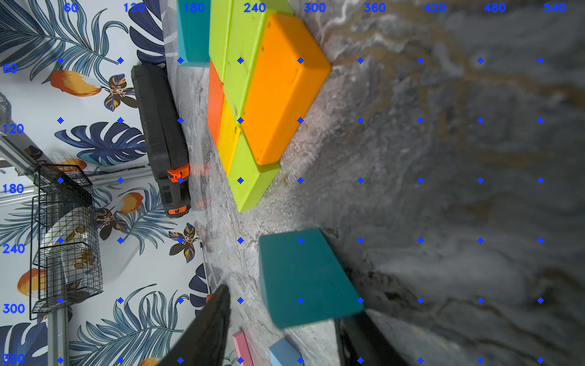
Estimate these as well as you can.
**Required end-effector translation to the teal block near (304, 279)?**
0.7 cm to the right, then 2.5 cm up, then 1.2 cm back

